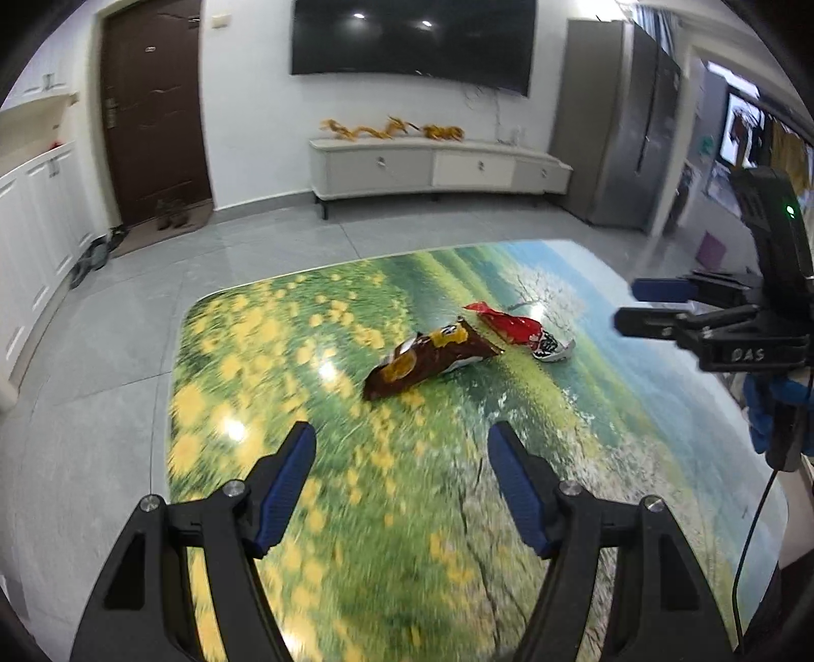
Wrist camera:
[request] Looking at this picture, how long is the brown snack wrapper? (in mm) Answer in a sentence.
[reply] Lengthwise, the brown snack wrapper comes in at around 96 mm.
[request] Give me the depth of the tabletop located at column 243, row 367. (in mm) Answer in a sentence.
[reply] The depth of the tabletop is 239 mm.
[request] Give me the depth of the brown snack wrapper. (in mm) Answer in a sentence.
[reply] Relative to the camera, the brown snack wrapper sits at a depth of 224 mm.
